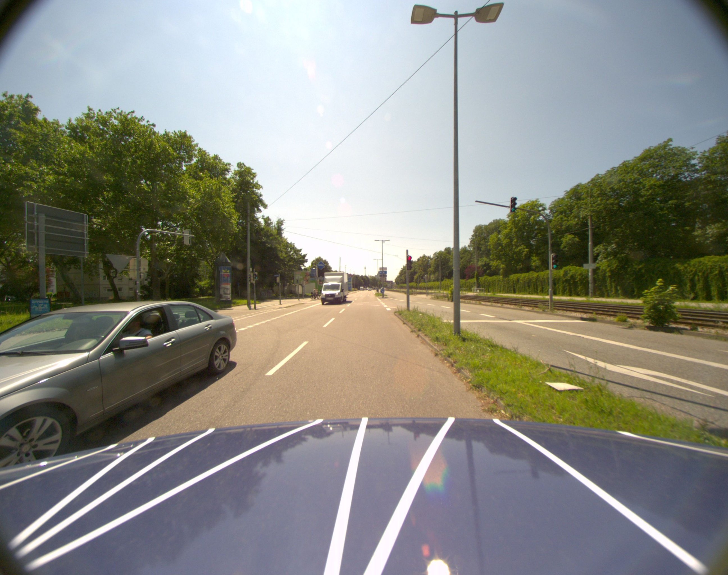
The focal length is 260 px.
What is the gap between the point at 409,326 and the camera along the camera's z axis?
32.8 ft

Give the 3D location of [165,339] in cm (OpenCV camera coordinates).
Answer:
(-362, 88, 463)

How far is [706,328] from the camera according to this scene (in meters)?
8.79

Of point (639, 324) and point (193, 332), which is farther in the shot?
point (639, 324)

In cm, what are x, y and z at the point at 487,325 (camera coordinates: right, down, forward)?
(510, 147, 1065)

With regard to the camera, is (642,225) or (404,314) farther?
(642,225)

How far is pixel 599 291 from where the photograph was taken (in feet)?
79.9

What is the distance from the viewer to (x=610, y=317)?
40.1ft

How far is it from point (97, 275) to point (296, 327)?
75.2 meters

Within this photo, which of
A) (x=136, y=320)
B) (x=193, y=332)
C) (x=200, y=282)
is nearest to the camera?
(x=136, y=320)

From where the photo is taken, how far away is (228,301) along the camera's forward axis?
25419mm

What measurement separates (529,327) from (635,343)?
3163 millimetres

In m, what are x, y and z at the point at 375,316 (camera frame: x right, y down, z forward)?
(0.58, 1.52, 14.68)

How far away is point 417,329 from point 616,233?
25584mm

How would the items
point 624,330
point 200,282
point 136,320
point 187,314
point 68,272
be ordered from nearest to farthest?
point 136,320 → point 187,314 → point 624,330 → point 68,272 → point 200,282

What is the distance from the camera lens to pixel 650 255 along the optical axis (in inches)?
915

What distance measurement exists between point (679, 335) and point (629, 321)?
155 inches

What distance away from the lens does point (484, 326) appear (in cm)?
1025

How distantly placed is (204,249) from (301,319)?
2081 cm

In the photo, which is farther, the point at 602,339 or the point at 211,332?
the point at 602,339

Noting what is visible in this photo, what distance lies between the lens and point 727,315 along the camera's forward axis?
12051mm

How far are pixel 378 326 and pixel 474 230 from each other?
60.5 m

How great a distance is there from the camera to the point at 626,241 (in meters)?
22.1
